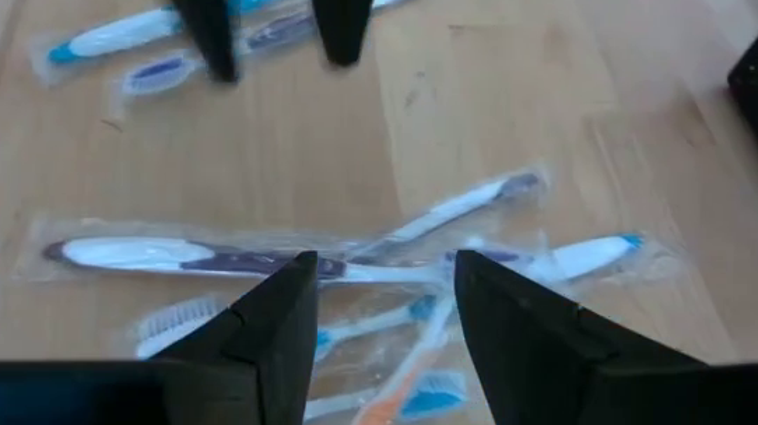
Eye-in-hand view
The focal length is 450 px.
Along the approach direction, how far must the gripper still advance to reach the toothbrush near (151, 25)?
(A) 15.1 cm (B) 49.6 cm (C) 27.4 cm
(A)

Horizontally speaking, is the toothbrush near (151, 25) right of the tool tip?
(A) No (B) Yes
(A)

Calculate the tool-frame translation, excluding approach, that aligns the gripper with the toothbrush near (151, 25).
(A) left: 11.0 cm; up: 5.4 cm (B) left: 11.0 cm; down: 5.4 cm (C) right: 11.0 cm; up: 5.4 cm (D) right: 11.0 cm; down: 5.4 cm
(A)

